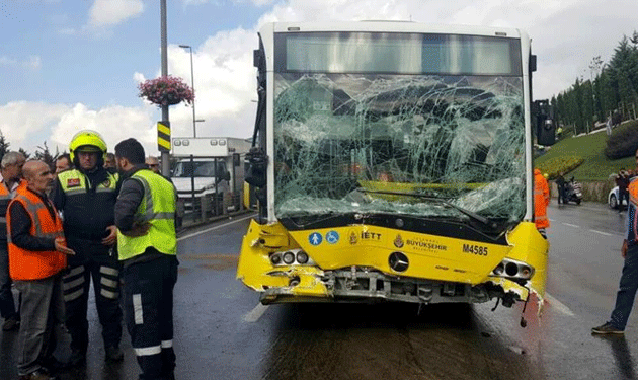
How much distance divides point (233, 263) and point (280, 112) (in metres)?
6.08

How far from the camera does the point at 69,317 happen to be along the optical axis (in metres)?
5.43

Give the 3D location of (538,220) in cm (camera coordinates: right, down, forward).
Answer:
(348, 48, 1022)

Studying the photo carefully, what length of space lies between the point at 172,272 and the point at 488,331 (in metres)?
3.56

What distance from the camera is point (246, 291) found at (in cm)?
895

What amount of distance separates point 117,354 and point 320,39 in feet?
11.5

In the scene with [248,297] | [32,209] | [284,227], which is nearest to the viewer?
[32,209]

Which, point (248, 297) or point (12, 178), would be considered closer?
point (12, 178)

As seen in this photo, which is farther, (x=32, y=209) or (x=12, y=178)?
(x=12, y=178)

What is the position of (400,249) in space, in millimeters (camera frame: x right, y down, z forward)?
(732, 537, 5785)

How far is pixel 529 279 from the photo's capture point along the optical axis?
231 inches

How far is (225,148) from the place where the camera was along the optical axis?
25078 millimetres

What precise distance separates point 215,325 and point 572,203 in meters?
35.4

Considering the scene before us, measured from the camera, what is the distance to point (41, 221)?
200 inches

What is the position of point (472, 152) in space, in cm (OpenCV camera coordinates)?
(148, -36, 620)

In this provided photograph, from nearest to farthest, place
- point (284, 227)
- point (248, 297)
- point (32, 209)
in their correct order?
point (32, 209) → point (284, 227) → point (248, 297)

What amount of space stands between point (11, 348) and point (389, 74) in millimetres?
4416

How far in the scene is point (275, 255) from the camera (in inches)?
239

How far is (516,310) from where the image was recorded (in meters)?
7.78

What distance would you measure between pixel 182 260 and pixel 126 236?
25.5 feet

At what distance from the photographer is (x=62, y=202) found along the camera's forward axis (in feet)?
18.0

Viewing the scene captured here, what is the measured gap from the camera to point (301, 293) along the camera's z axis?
5.86 metres

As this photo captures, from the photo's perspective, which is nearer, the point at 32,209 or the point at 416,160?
the point at 32,209
